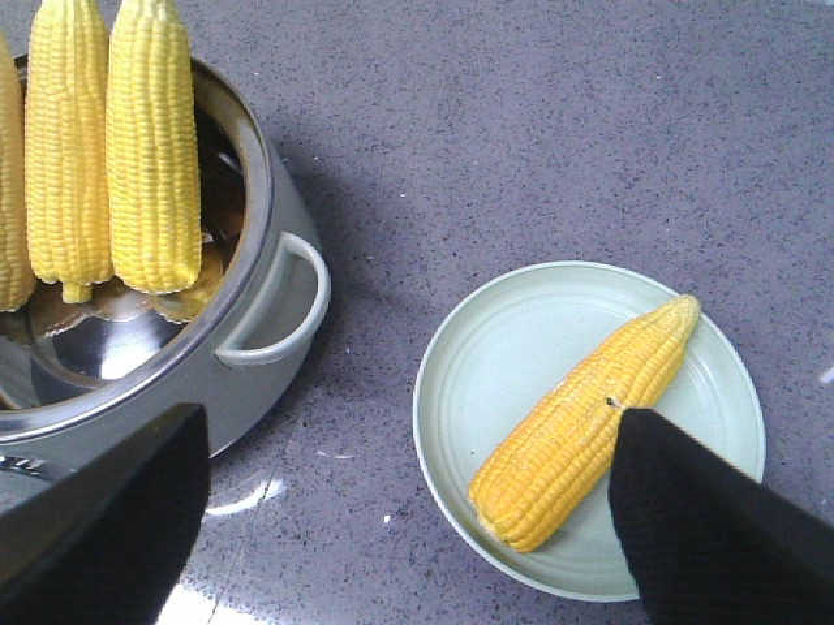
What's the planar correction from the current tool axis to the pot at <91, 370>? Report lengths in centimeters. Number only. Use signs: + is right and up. (-20.0, -12.0)
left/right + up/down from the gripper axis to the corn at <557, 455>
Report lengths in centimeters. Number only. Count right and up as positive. (+7.5, -13.1)
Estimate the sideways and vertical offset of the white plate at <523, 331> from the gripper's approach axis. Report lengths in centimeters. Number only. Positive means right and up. (+7.1, -10.1)
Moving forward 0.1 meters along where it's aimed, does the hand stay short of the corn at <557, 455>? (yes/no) yes
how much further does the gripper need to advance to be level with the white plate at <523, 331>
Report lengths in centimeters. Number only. 27.6
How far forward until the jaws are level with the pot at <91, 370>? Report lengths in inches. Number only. 10.3
